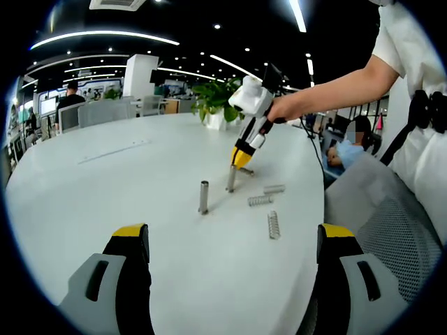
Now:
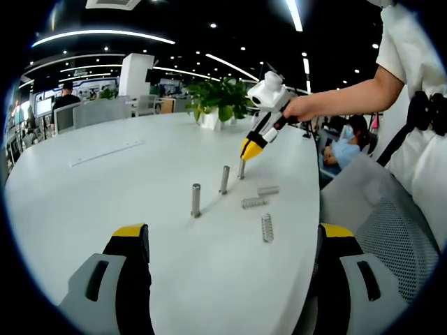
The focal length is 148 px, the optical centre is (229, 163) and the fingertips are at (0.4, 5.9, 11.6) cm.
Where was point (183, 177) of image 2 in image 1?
[187, 176]
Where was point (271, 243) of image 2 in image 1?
[277, 240]
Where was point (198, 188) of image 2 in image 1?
[206, 185]
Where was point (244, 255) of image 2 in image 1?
[251, 252]
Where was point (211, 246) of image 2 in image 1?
[218, 242]
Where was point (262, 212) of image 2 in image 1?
[268, 210]
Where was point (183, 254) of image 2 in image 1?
[189, 251]
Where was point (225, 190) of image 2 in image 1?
[231, 188]
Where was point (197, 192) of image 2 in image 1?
[205, 189]
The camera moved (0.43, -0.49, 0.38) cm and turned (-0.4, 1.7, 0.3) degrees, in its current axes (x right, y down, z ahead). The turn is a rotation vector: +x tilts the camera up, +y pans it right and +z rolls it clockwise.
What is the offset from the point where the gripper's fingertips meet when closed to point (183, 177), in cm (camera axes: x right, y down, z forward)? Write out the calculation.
Same point in image 1: (187, 176)
Lens distortion: small
Corrected for the turn = (187, 176) rotated by (0.4, -1.7, -0.3) degrees = (182, 175)
Disparity in y = 175 - 177 = -2 px, too small to triangulate
Depth ≈ 31.8 cm
Right of the camera ≈ -10.4 cm
Down from the camera ≈ 3.3 cm
From the fingertips = (right, down, depth) - fingertips = (-10.4, 3.3, 31.8) - (0.4, 5.9, 11.6) = (-10.8, -2.6, 20.2) cm
Is that point where the fingertips would close? no
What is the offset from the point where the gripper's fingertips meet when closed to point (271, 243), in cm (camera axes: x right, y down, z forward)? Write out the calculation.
Same point in image 1: (277, 240)
Lens distortion: too large to triangulate
Depth ≈ 19.2 cm
Right of the camera ≈ 6.2 cm
Down from the camera ≈ 12.1 cm
From the fingertips = (right, down, depth) - fingertips = (6.2, 12.1, 19.2) - (0.4, 5.9, 11.6) = (5.8, 6.2, 7.6) cm
Is that point where the fingertips would close? no
